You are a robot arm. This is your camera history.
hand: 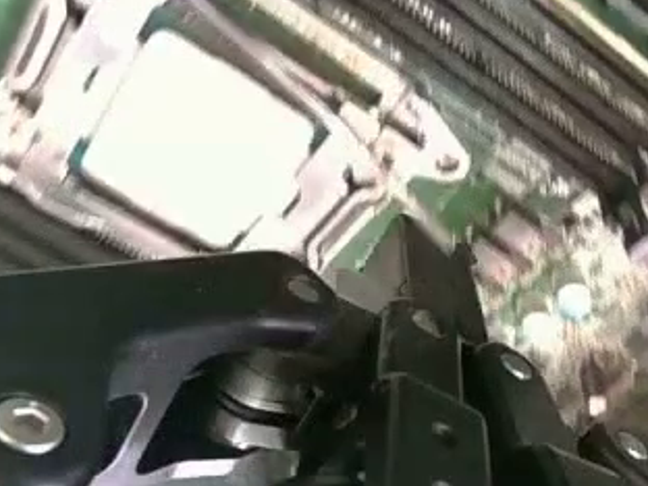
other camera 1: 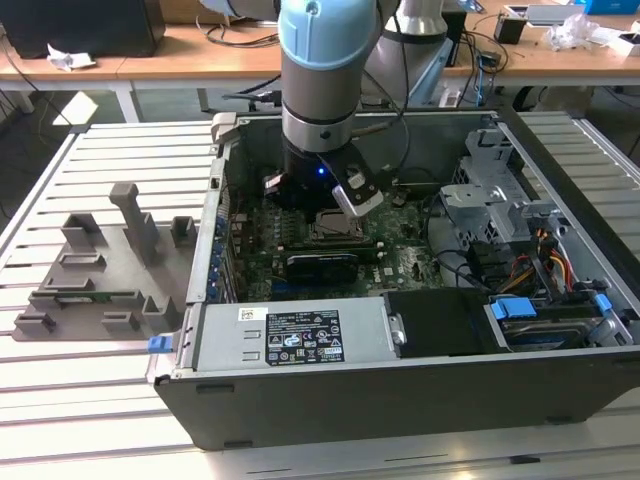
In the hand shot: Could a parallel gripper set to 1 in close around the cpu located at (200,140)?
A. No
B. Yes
A.
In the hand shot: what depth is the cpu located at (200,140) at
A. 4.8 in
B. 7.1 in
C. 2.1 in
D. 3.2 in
B.
